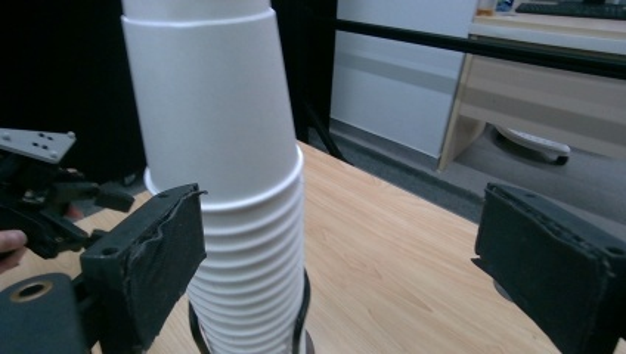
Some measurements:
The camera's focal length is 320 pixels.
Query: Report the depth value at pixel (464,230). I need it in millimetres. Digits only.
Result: 491
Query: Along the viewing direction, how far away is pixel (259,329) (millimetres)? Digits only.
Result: 213
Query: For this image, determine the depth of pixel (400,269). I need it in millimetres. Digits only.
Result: 432
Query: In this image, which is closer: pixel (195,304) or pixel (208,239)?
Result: pixel (208,239)
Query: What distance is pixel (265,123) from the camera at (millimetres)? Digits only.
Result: 147
